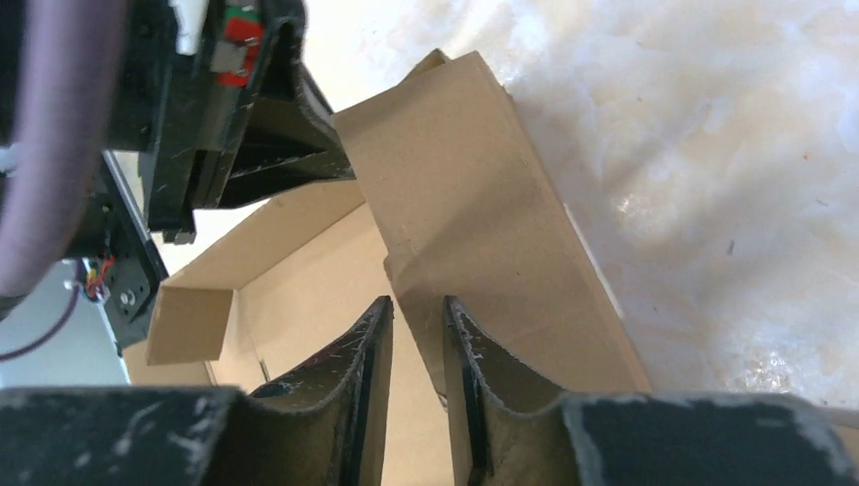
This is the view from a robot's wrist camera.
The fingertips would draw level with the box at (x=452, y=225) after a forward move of 28 millimeters.
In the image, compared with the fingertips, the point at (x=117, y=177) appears higher.
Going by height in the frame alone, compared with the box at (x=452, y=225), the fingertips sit lower.
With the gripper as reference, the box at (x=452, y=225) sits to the right.
